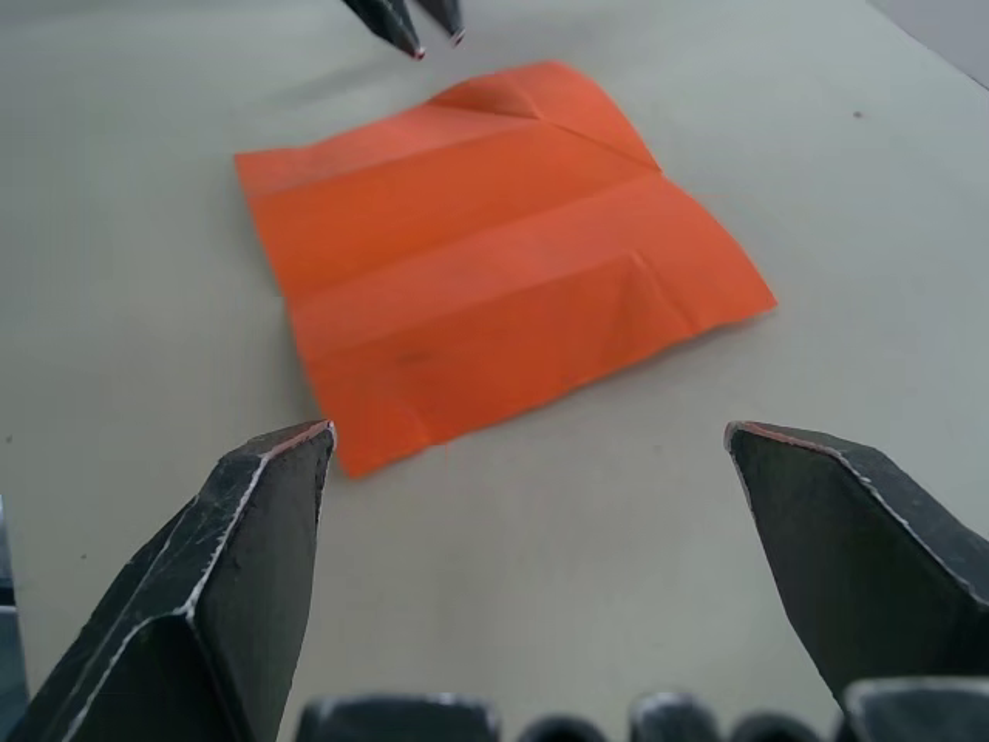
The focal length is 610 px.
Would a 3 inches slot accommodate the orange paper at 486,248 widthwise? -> no
